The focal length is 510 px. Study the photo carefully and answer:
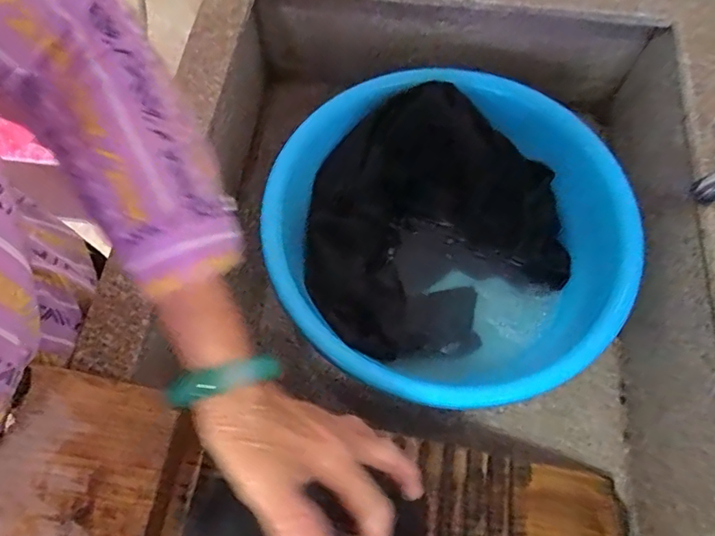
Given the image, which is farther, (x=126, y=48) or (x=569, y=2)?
(x=569, y=2)

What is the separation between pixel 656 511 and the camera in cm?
43.6

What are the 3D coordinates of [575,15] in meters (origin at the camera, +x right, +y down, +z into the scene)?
(0.225, -0.260, 0.523)

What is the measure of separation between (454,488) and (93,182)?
1.159ft

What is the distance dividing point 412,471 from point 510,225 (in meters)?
0.322

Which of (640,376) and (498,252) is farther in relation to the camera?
(498,252)

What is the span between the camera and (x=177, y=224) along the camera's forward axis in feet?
0.884

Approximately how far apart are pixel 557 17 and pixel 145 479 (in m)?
0.556

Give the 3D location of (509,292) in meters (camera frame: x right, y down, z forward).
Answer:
(0.166, 0.027, 0.553)

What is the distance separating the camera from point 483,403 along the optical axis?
1.348 feet

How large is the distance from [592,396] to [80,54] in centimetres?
53.0

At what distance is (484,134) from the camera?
54.5 centimetres

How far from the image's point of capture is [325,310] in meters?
0.492

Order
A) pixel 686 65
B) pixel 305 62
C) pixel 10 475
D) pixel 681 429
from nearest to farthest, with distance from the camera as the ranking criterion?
pixel 10 475 < pixel 681 429 < pixel 686 65 < pixel 305 62

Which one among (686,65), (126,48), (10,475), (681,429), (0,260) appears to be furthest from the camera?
(686,65)

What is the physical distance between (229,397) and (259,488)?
0.048m

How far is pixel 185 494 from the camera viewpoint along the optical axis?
1.143ft

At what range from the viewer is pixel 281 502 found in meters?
0.233

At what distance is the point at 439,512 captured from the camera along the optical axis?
0.411 meters

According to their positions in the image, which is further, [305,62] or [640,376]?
[305,62]

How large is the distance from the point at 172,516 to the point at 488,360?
12.67 inches

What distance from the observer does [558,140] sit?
52.6 centimetres

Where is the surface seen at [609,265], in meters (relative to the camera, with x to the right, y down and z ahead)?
(0.259, -0.002, 0.521)
